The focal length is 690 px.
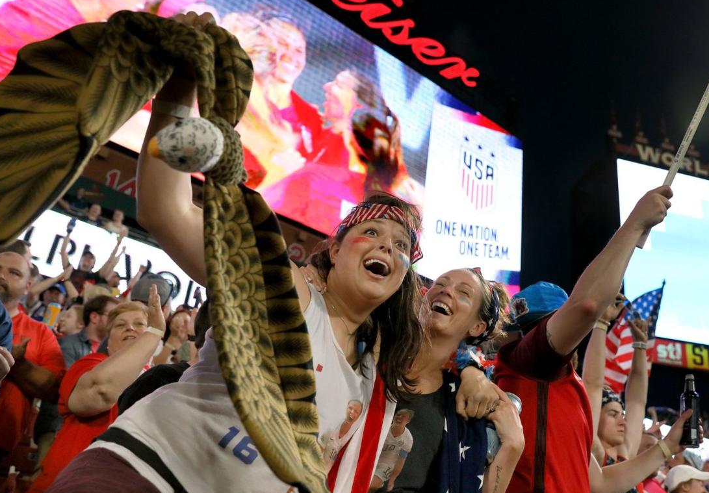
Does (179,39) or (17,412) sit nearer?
(179,39)

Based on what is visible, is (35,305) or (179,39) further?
(35,305)

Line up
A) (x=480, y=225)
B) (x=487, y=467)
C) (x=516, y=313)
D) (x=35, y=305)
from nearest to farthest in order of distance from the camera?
1. (x=487, y=467)
2. (x=516, y=313)
3. (x=35, y=305)
4. (x=480, y=225)

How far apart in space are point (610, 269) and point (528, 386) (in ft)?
1.59

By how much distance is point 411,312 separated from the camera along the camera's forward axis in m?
1.96

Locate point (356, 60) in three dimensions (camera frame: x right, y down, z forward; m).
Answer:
(0.03, -3.18, 11.86)

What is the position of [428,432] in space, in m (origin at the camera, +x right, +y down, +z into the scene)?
(0.22, 0.55, 2.05)

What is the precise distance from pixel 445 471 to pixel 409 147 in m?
10.7

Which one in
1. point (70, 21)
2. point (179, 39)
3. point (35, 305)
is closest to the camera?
point (179, 39)

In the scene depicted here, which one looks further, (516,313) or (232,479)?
(516,313)

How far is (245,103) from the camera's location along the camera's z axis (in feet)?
3.99

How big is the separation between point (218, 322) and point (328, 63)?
1073 centimetres

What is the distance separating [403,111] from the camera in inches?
490

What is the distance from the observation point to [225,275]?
3.57ft

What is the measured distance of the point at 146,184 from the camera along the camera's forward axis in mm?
1306

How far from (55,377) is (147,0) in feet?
23.5

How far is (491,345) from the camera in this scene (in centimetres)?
313

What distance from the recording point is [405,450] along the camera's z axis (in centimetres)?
198

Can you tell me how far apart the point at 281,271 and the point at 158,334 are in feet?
4.89

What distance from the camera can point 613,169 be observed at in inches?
515

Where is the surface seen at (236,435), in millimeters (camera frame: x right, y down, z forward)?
(-227, 365, 1336)

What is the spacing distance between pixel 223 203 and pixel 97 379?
5.34 feet

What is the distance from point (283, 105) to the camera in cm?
1038
